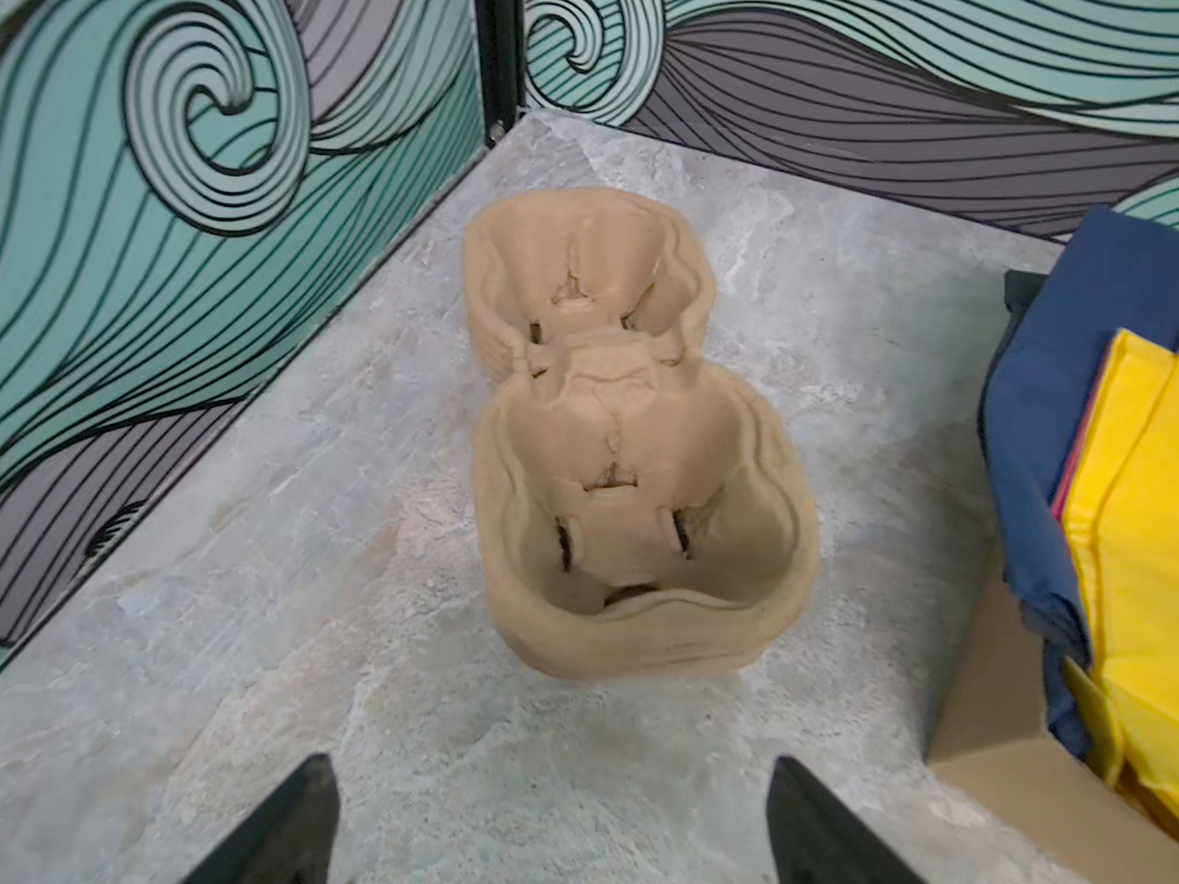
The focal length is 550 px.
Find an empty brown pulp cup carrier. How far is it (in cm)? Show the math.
Location: (626, 437)
Edges: (473, 440), (780, 421)
Span in pixels = √((780 − 473)² + (440 − 421)²) = 308 px
Actual span ≈ 10.5 cm
Depth = focal length × actual span / span in pixels = 550 × 10.5 / 308 = 18.8 cm
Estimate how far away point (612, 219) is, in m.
0.267
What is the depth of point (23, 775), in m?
0.192
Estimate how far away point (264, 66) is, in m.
0.284
